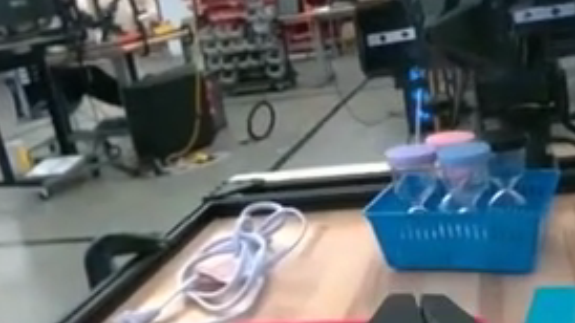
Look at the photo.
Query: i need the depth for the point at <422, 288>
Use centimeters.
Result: 53.9
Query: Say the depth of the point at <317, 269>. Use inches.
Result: 24.2
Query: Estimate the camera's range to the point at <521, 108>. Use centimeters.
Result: 66.1
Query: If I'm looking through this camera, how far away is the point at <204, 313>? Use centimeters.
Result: 56.4
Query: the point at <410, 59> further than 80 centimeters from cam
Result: No.
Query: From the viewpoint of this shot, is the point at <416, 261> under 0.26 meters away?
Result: No.
